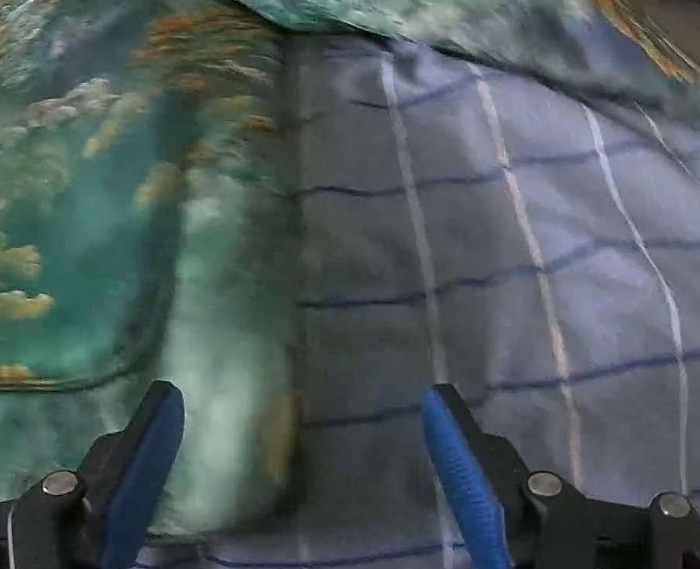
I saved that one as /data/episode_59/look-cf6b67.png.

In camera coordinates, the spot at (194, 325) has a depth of 5.8 in.
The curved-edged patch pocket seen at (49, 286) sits 6.8 in from the camera.
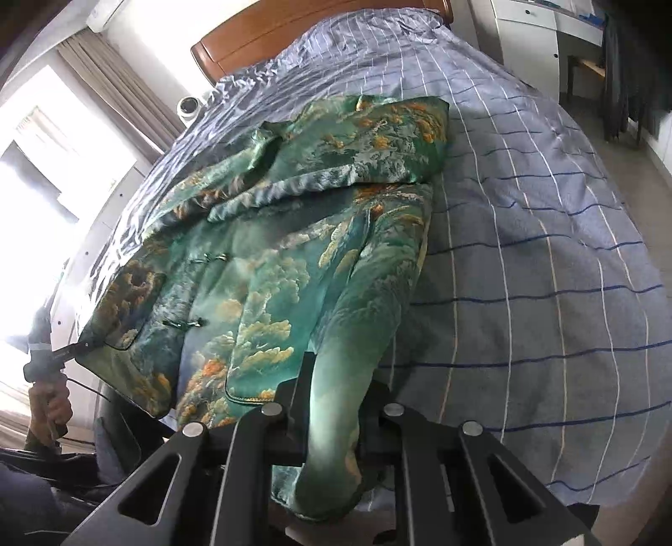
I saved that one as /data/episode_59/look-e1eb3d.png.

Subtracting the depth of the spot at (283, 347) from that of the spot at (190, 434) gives -4.8 in.
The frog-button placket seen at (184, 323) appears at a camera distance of 10.8 in.
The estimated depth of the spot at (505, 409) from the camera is 5.3 in.
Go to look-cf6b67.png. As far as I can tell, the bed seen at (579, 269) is 7.1 in from the camera.
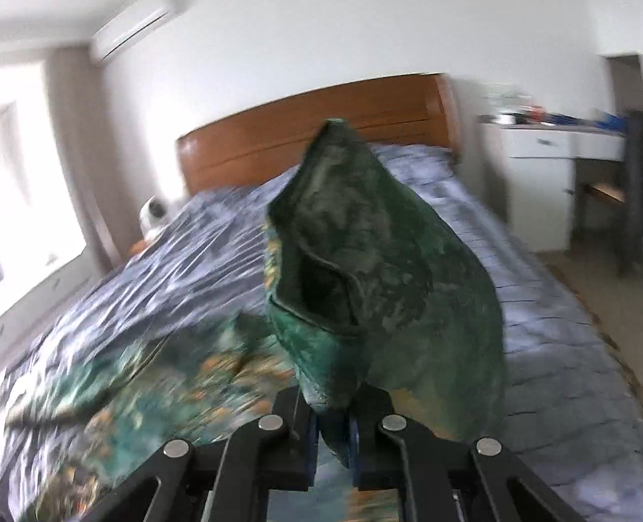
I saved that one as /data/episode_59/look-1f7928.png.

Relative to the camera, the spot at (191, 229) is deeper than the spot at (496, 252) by 33.5 in.
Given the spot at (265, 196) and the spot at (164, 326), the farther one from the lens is the spot at (265, 196).
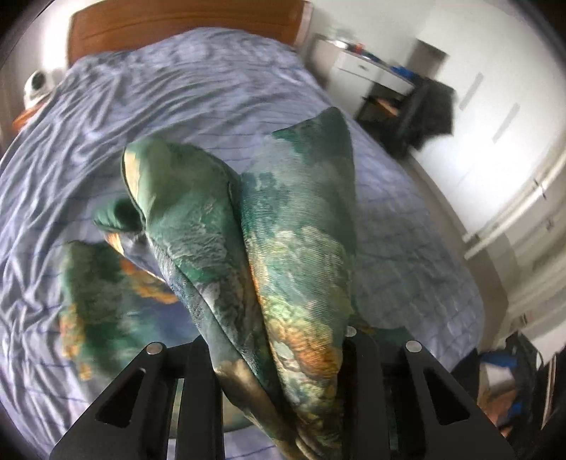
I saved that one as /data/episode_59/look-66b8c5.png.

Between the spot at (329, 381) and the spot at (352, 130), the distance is 31.6 in.
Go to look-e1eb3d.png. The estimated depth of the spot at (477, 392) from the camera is 5.9 in.
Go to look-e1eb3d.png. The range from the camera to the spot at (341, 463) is 2.5 in.
